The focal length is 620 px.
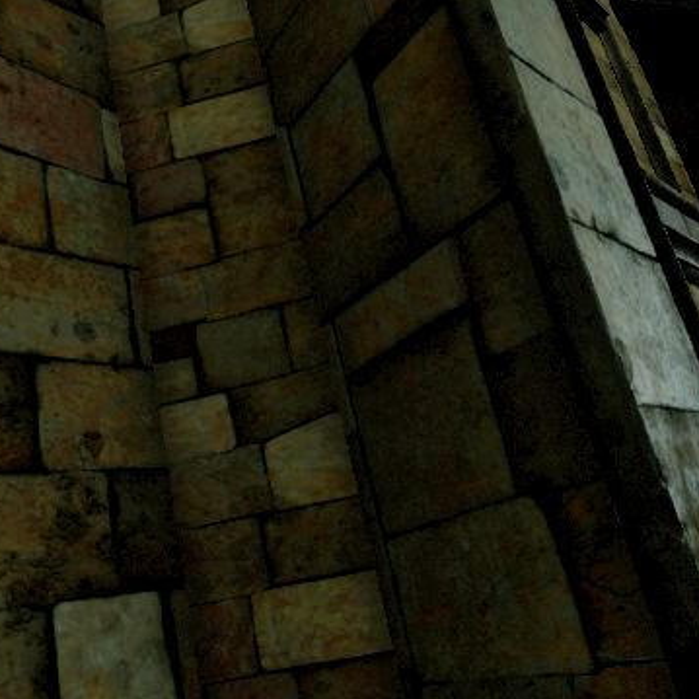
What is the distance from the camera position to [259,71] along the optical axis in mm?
2823

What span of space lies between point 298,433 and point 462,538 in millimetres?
697

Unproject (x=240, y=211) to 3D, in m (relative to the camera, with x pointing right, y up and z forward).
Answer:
(-0.44, 0.53, 2.56)

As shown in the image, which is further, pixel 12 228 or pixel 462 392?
pixel 12 228

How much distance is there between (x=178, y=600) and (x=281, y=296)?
3.84 feet

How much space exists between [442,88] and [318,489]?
1308 mm

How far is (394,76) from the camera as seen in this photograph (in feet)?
7.33

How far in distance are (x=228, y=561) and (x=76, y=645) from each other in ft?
1.80

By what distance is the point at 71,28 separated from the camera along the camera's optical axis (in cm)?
283

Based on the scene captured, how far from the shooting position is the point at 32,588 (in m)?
1.66

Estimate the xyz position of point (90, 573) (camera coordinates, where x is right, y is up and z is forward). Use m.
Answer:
(-0.81, -0.70, 1.80)

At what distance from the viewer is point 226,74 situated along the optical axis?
9.28 feet

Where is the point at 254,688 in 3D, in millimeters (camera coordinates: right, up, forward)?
(-306, -1099, 1852)

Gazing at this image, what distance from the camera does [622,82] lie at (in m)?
5.31

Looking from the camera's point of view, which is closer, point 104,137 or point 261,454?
point 261,454

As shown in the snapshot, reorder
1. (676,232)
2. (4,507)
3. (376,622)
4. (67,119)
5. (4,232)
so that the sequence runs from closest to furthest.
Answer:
(4,507), (376,622), (4,232), (67,119), (676,232)

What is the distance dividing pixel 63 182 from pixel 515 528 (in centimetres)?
205

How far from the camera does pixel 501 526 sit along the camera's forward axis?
5.56ft

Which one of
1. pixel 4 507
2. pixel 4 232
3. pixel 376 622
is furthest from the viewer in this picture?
pixel 4 232

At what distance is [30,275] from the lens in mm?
2143

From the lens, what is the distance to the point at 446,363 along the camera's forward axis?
1.91 m

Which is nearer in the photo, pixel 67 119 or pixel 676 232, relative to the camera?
pixel 67 119

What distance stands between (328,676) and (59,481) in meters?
1.07
